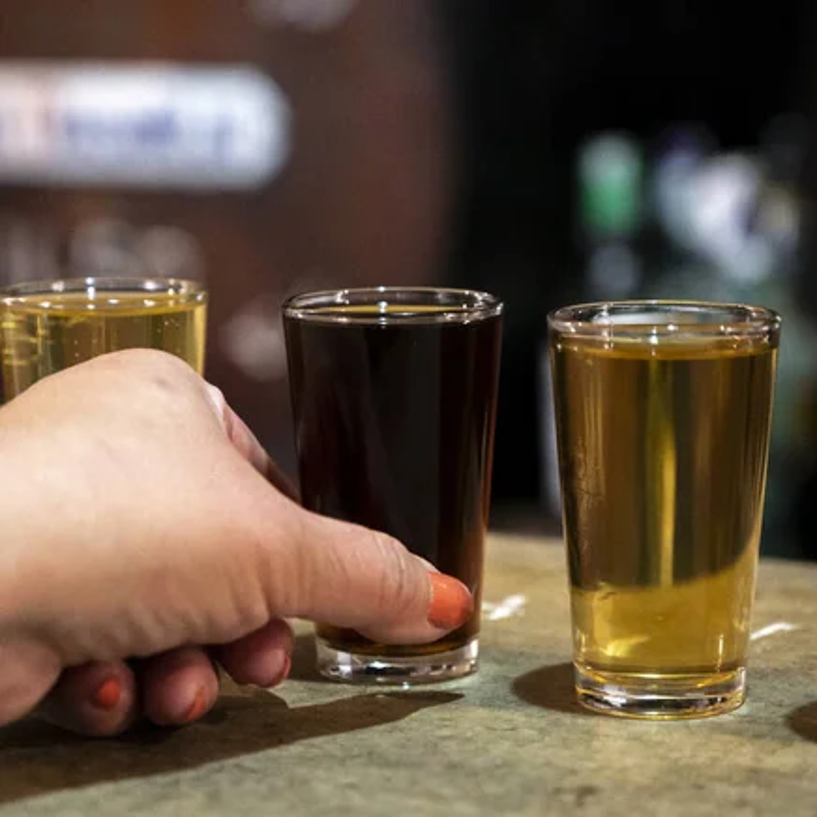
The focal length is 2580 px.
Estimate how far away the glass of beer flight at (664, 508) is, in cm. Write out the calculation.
Opposite edges: (664, 301), (664, 716)
True size ≈ 9.0 cm
Size in the image = 716 - 301 = 415 px
Distance from the camera = focal length × true size / size in the image = 2580 × 9.0 / 415 = 56.0 cm
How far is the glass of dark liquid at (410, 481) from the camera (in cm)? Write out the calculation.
Opposite edges: (395, 286), (395, 685)
True size ≈ 9.2 cm
Size in the image = 685 - 286 = 399 px
Distance from the camera = focal length × true size / size in the image = 2580 × 9.2 / 399 = 59.5 cm
